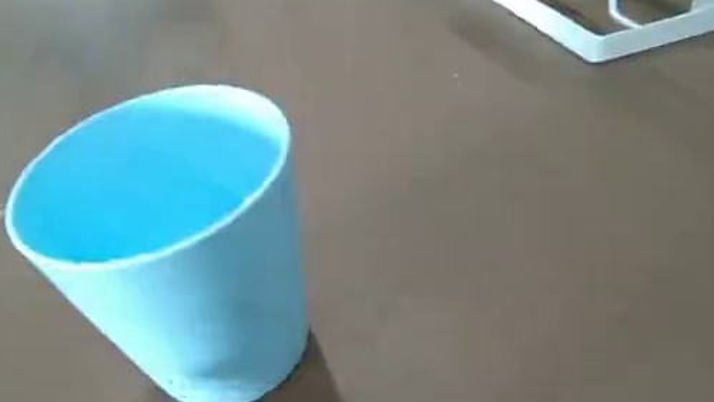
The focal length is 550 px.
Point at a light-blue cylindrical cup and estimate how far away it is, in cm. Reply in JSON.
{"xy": [188, 255], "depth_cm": 12.1}
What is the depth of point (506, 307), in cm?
19.1
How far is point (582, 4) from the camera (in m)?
0.34
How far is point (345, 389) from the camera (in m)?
0.18
